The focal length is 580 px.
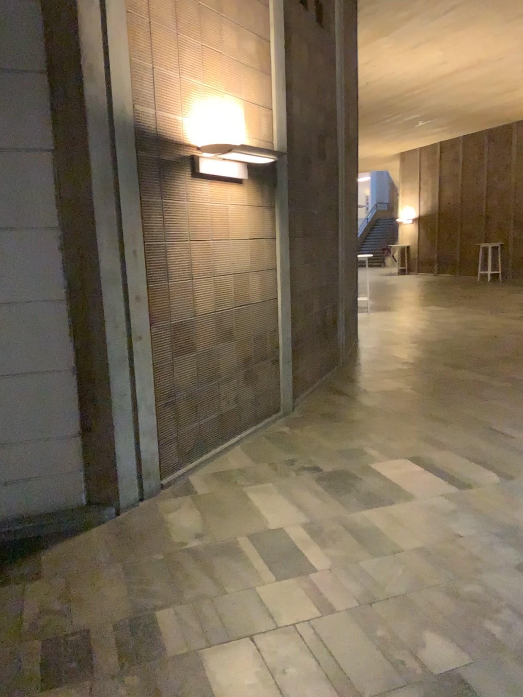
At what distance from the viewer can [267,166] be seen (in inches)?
183

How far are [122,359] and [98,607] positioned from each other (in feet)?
4.40

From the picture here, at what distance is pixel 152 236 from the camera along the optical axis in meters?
3.51

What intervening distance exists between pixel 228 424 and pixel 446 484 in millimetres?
1632

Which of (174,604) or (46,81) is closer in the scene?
(174,604)

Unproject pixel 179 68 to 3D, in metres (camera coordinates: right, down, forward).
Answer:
(-0.50, -1.70, 3.60)

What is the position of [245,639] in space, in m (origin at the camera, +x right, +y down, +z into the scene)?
(-0.06, 1.17, 2.26)

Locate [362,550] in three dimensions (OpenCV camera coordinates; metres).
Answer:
(0.51, 1.05, 2.90)

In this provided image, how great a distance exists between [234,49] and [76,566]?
137 inches

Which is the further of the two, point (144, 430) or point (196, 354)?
point (196, 354)

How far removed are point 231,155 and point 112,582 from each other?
289 centimetres

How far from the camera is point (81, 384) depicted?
3.35m

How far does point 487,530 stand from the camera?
3.06 m

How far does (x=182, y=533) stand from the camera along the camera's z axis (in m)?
3.10

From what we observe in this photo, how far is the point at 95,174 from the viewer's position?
311 centimetres

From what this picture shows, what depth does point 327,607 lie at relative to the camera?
2449mm

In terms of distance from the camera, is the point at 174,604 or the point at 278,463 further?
the point at 278,463

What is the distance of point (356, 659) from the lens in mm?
2145

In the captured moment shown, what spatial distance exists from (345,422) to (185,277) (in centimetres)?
196

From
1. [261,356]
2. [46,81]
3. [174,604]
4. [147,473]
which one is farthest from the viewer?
[261,356]

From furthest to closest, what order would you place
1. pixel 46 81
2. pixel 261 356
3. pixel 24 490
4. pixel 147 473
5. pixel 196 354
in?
1. pixel 261 356
2. pixel 196 354
3. pixel 147 473
4. pixel 24 490
5. pixel 46 81

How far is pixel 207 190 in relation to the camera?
12.9 ft

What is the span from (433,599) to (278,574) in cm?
70
